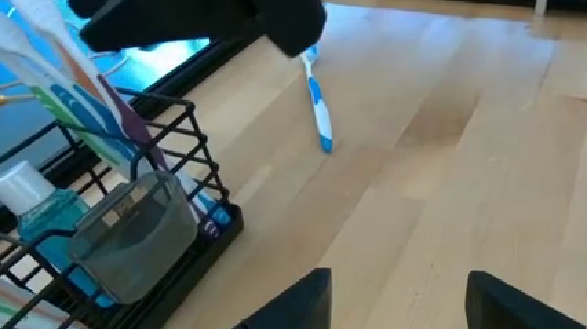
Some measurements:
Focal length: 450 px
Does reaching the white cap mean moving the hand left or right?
The white cap? left.
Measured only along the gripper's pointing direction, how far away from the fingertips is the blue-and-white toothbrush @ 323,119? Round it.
About 12in.
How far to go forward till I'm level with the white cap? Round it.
5in ahead.
